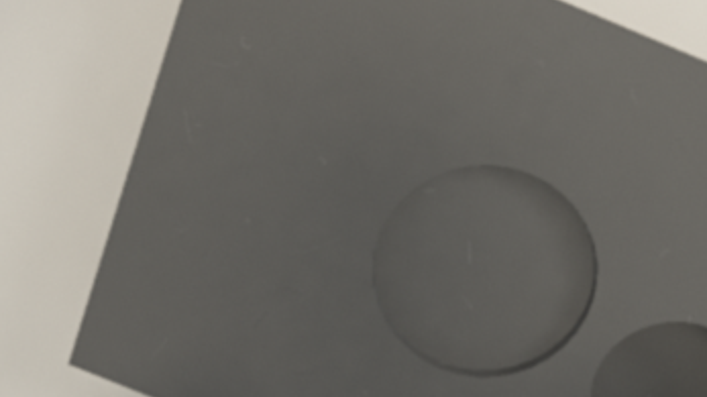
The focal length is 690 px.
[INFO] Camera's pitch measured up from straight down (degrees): 16 deg
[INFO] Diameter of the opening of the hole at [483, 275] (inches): 2.1 inches
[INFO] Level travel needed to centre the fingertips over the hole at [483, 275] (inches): 0.7 inches
